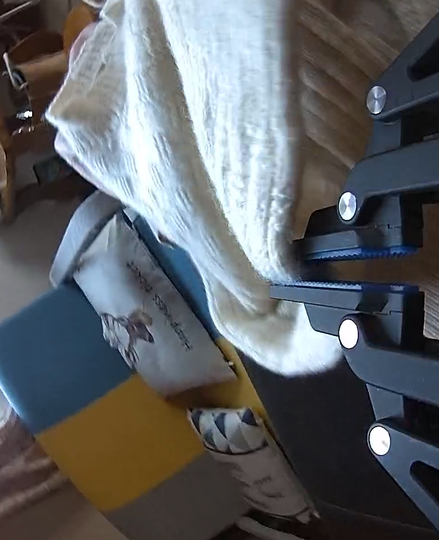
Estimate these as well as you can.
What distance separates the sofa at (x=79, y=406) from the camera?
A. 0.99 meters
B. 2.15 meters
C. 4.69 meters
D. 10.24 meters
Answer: A
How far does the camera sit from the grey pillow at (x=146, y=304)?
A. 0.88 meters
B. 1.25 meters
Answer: A
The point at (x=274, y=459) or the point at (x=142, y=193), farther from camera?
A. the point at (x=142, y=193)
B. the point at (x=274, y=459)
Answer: B
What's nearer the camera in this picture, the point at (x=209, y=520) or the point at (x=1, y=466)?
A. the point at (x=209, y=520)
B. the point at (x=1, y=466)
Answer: B
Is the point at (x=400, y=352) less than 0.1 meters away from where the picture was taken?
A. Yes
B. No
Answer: A
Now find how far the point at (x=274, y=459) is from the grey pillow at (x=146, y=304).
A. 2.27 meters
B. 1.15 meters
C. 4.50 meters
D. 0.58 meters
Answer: D
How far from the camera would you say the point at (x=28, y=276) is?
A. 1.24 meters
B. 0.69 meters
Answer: A
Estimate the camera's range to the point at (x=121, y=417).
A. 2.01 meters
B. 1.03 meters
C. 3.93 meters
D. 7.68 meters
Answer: B
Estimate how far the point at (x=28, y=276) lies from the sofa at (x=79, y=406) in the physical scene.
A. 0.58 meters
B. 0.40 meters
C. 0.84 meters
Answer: A
